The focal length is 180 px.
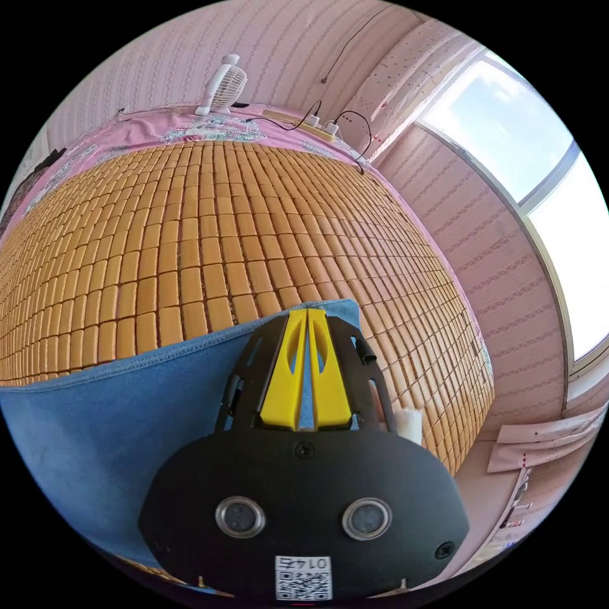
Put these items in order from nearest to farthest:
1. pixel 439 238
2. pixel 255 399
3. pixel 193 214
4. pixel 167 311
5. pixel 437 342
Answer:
1. pixel 255 399
2. pixel 167 311
3. pixel 193 214
4. pixel 437 342
5. pixel 439 238

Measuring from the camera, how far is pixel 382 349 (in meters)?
0.198

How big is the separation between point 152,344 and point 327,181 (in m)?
0.431

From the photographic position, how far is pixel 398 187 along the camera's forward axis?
0.941 metres

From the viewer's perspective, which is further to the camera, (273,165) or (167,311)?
(273,165)

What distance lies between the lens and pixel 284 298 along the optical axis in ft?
0.592

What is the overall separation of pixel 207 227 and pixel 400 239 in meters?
0.375

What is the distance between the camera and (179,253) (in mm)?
157

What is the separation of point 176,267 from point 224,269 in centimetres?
5.1

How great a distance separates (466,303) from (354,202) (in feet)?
1.345

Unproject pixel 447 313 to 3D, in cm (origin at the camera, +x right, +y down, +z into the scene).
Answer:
(29.6, 0.6, 30.6)

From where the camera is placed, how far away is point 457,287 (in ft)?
1.288

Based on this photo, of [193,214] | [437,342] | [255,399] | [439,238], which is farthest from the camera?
[439,238]

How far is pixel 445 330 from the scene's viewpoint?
0.912 feet

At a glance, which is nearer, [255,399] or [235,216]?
[255,399]

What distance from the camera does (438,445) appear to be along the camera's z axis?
0.171 meters

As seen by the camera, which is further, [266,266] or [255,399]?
[266,266]

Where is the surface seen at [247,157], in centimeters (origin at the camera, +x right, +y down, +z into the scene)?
(-12.6, -32.2, 28.3)

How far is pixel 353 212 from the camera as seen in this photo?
311mm

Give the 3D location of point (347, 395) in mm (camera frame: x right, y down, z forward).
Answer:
(16, 34, 65)

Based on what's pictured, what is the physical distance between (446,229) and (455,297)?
0.730 m

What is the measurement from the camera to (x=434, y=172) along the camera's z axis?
0.708 m

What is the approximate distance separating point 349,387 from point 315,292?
13.9cm
